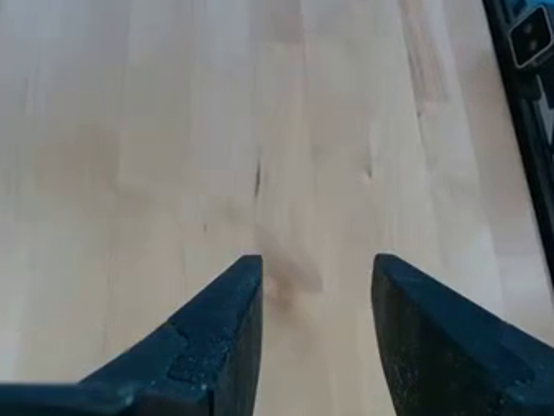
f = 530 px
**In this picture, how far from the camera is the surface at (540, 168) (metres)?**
Approximately 0.449 m

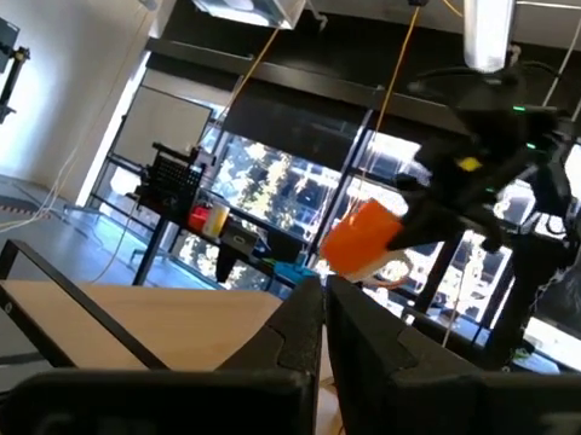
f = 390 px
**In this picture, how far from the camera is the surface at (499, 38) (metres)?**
Approximately 2.270 m

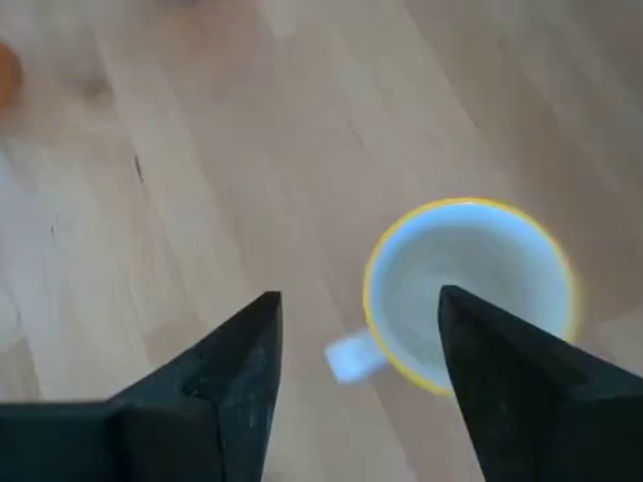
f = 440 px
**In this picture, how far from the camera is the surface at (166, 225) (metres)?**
Approximately 0.331 m

